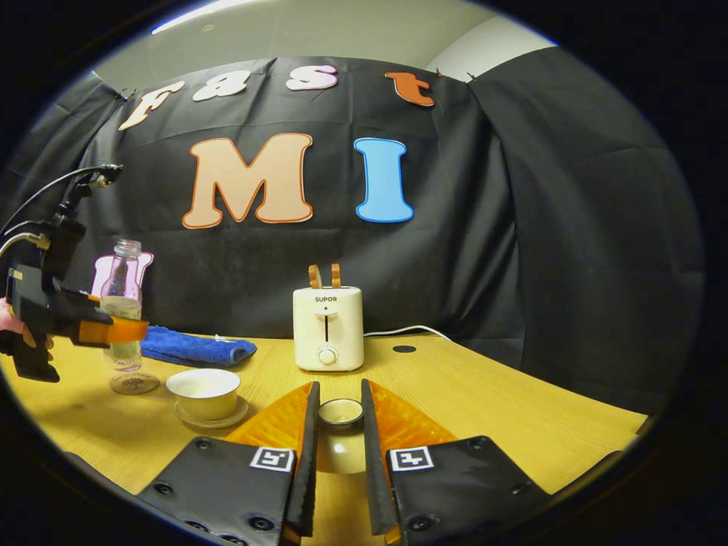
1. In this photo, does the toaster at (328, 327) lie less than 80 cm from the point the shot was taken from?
yes
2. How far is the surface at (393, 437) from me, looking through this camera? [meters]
0.078 m
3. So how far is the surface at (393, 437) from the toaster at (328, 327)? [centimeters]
35.1 cm
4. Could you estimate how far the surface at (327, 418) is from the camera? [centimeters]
10.9 cm
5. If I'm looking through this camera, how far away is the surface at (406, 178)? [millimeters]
715 mm
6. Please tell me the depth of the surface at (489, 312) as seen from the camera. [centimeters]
69.9 cm
